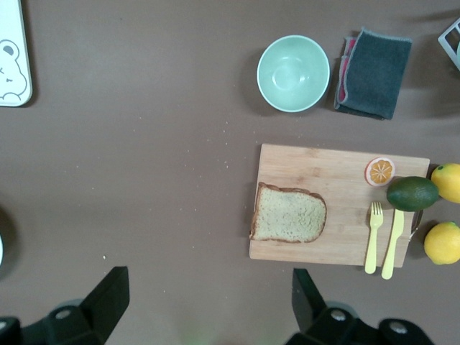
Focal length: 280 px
Q1. In the left-right direction, how far is the wooden cutting board at (331, 172) from the fingers? Reply in plain English.
A1. Relative to the jaws, the side-to-side position of the wooden cutting board at (331, 172) is 8.1 in right.

Q2. Is the gripper currently to the right of the blue bowl at (292, 68), so that it must move left? Answer yes or no.
A2. no

Q3. If the end effector travels 7.5 in straight along where it's pointed, does it stop short of the bread at (290, 215)? Answer yes or no.
A3. yes

Q4. How far do the fingertips need to slide left or right to match up with the bread at (290, 215)? Reply in plain English.
A4. Lining my fingers up with the bread at (290, 215) takes a sideways move of 5.0 in right.

Q5. From where this photo was taken, how far away is the blue bowl at (292, 68)? Reply in plain English.
A5. The distance from the camera to the blue bowl at (292, 68) comes out to 19.2 in.

Q6. How much up-down offset separates the wooden cutting board at (331, 172) from the TCP's approach line in the tool frame? Reply in plain English.
A6. To line the gripper up with the wooden cutting board at (331, 172) in its own frame, it must move 0.7 in up.

Q7. Advance the TCP 20 in along its approach direction: would it remain short of the wooden cutting board at (331, 172)? Answer yes or no.
A7. no

